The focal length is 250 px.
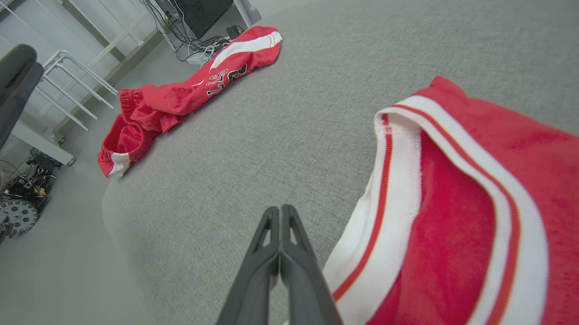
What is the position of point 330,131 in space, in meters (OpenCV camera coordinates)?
(0.032, -0.024, 0.201)

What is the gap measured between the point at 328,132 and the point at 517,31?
5.70 inches

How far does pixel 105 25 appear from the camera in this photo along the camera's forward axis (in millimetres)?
2165

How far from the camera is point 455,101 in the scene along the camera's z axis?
126mm

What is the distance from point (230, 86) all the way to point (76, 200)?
1560 mm

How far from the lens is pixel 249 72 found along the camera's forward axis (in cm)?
33.6

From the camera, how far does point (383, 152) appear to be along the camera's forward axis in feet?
0.439

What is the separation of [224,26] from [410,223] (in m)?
2.025

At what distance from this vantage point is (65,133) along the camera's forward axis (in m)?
2.002

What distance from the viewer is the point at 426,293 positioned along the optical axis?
95mm

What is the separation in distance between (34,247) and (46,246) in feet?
0.501

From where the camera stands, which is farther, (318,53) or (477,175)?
(318,53)

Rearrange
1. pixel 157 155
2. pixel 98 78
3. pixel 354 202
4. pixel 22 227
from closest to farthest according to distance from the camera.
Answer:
pixel 354 202, pixel 157 155, pixel 22 227, pixel 98 78

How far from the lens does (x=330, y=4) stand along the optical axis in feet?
1.248

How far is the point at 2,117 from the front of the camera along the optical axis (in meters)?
0.125

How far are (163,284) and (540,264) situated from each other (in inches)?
9.24

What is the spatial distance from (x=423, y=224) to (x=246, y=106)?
0.223 m

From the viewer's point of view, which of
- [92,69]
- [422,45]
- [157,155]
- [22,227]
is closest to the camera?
[422,45]

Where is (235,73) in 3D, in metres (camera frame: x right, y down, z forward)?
(-0.068, -0.111, 0.326)

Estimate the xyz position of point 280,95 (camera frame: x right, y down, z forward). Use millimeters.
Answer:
(-10, -68, 267)

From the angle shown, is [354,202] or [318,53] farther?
[318,53]

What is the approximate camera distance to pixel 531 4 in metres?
0.198

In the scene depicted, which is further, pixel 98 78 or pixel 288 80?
pixel 98 78
